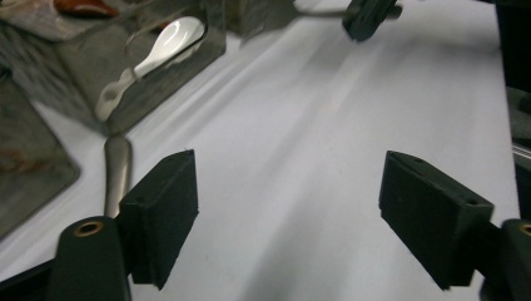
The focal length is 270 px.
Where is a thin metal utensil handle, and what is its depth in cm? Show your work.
Position in the image: (118, 149)
Opposite edges: (107, 176), (129, 176)
Size in the image = 129 − 107 = 22 px
Real size ≈ 1.4 cm
Distance from the camera = focal length × real size ÷ size in the image = 270 × 1.4 ÷ 22 = 17.2 cm
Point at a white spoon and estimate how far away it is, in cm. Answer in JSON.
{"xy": [183, 31], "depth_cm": 21.2}
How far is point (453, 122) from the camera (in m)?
0.235
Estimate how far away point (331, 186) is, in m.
0.186
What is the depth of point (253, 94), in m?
0.240
